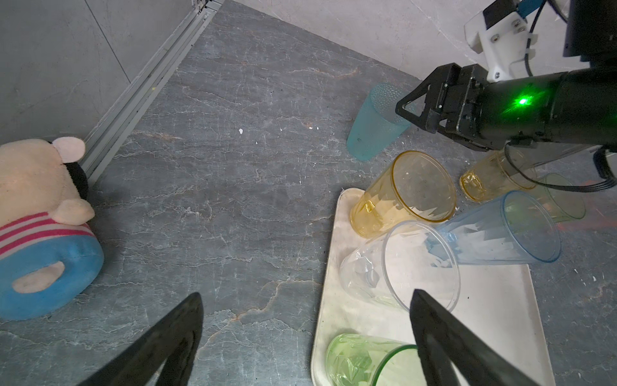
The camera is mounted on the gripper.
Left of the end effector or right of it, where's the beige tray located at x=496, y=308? right
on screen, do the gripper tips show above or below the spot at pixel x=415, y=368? Above
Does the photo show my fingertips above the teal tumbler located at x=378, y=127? No
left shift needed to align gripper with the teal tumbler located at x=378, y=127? No
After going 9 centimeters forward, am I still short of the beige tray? Yes
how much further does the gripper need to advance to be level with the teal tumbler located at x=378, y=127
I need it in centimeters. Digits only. 26.7
